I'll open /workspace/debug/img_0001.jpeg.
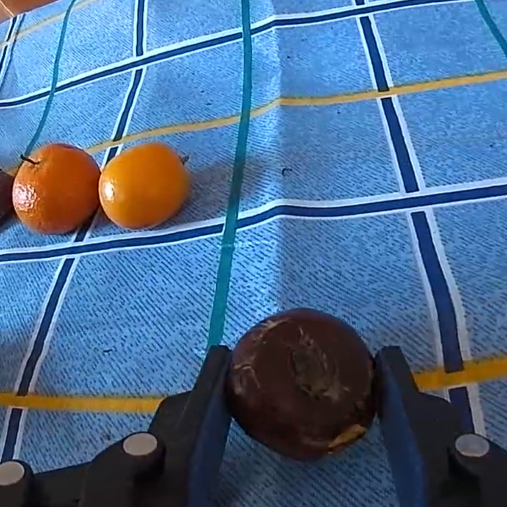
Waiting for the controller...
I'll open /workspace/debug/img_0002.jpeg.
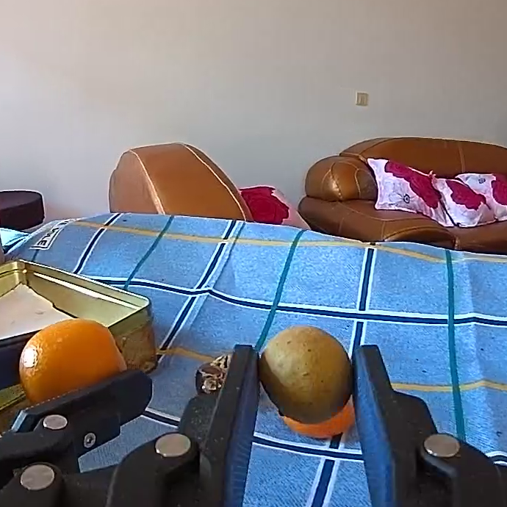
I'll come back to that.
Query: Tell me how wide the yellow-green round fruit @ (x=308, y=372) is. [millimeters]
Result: 23
